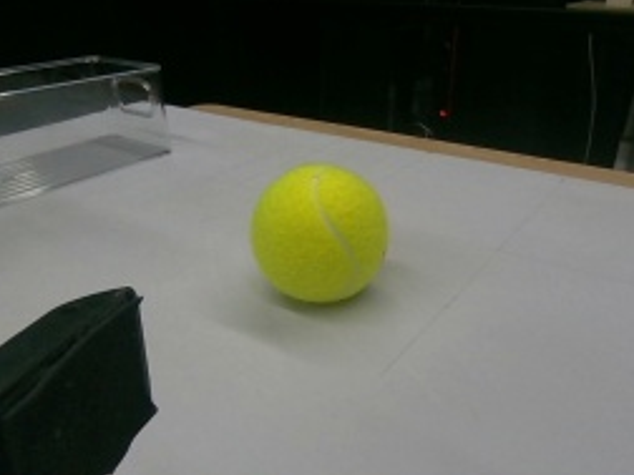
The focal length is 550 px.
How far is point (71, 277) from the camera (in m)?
0.297
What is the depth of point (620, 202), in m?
0.391
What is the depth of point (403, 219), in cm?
36.3
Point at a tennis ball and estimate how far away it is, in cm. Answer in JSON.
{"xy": [320, 222], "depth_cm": 23.3}
